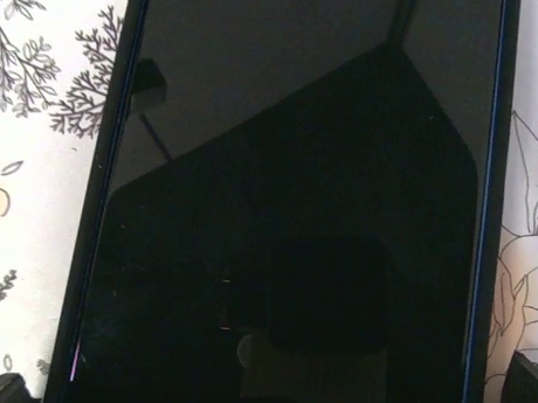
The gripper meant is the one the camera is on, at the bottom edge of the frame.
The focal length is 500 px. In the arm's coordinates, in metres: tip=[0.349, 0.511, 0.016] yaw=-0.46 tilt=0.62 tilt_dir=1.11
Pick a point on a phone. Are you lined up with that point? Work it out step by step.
Phone: pixel (269, 361)
Going straight down, the gripper lands at: (280, 399)
Error right in the image: about -0.001 m
Error up in the image: about 0.007 m
Image right, in the arm's axes = (cos(yaw), sin(yaw)) = (cos(-0.46), sin(-0.46)) = (0.896, -0.444)
Image up, in the arm's axes = (-sin(yaw), cos(yaw)) = (0.444, 0.896)
Move = error right * image right + error up * image up = -0.001 * (0.896, -0.444) + 0.007 * (0.444, 0.896) = (0.002, 0.007) m
Goal = tip + move = (0.349, 0.511) + (0.002, 0.007) = (0.351, 0.518) m
Length of the move = sqrt(0.002^2 + 0.007^2) = 0.007 m
Lined up (within 0.02 m)? 0.007 < 0.02, so yes
